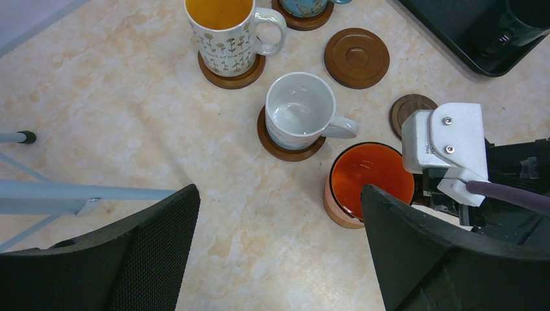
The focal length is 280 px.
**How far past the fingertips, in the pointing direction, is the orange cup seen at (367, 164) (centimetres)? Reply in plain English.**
Along the gripper's pointing direction, the orange cup seen at (367, 164) lies ahead of the fingertips by 13.2 cm.

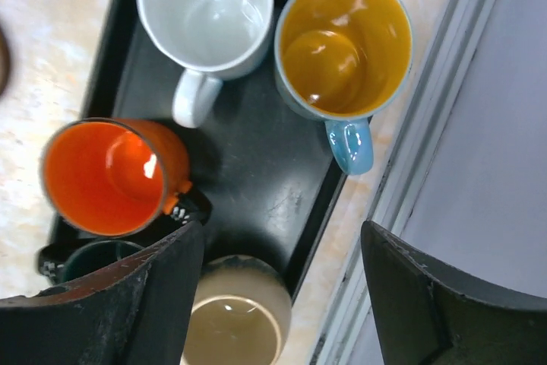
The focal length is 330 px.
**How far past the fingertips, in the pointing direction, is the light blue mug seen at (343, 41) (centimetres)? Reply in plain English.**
Along the gripper's pointing direction, the light blue mug seen at (343, 41) lies ahead of the fingertips by 21.3 cm.

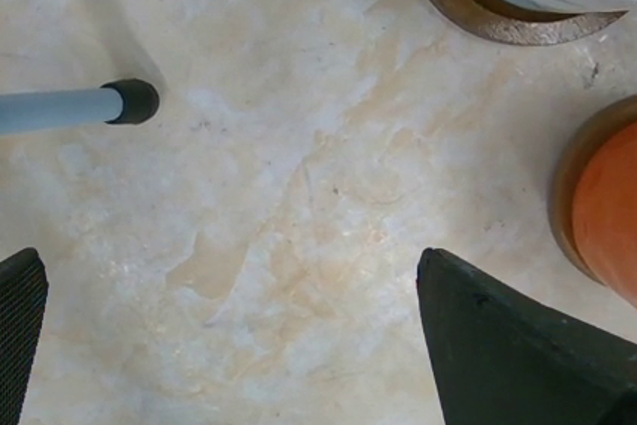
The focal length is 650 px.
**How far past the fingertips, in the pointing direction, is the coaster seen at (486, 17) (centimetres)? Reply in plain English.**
Along the gripper's pointing direction, the coaster seen at (486, 17) lies ahead of the fingertips by 14.1 cm.

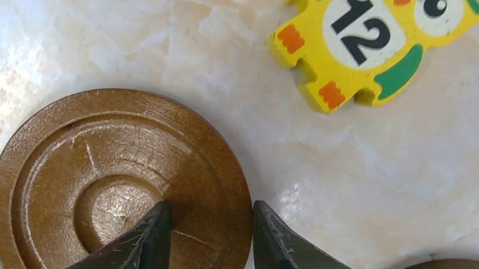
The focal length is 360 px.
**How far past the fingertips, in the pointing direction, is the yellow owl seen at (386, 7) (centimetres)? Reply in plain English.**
Along the gripper's pointing direction, the yellow owl seen at (386, 7) lies ahead of the fingertips by 4.0 cm.

